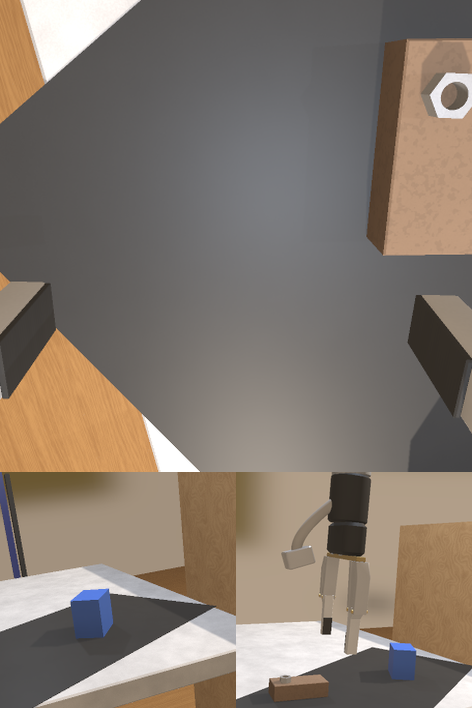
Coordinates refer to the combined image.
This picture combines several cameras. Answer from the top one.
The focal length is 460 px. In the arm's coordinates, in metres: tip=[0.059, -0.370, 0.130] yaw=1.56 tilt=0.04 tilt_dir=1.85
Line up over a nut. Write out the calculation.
Nut: pixel (461, 96)
Going straight down, the gripper lands at: (224, 200)
Gap right in the picture ≈ 0.089 m
Gap up in the picture ≈ 0.051 m
Picture right, in the arm's axes = (cos(yaw), sin(yaw)) = (cos(1.56), sin(1.56)) = (0.011, 1.000)
Picture up, in the arm's axes = (-sin(yaw), cos(yaw)) = (-1.000, 0.011)
Move = gap right × picture right + gap up × picture up = 0.089 × (0.011, 1.000) + 0.051 × (-1.000, 0.011) = (-0.050, 0.090) m
Target = tip + move = (0.059, -0.370) + (-0.050, 0.090) = (0.009, -0.280) m
Length of the move = √((-0.050)² + 0.090²) = 0.103 m
Lined up to begin with (within 0.02 m)? 0.103 ≥ 0.02, so no
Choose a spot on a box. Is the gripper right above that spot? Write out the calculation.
Box: pixel (435, 152)
Going straight down, the gripper lands at: (224, 200)
Gap right in the picture ≈ 0.085 m
Gap up in the picture ≈ 0.029 m
Picture right, in the arm's axes = (cos(yaw), sin(yaw)) = (cos(1.56), sin(1.56)) = (0.011, 1.000)
Picture up, in the arm's axes = (-sin(yaw), cos(yaw)) = (-1.000, 0.011)
Move = gap right × picture right + gap up × picture up = 0.085 × (0.011, 1.000) + 0.029 × (-1.000, 0.011) = (-0.028, 0.085) m
Target = tip + move = (0.059, -0.370) + (-0.028, 0.085) = (0.031, -0.285) m
Length of the move = √((-0.028)² + 0.085²) = 0.089 m
Lined up (within 0.02 m)? 0.089 ≥ 0.02, so no
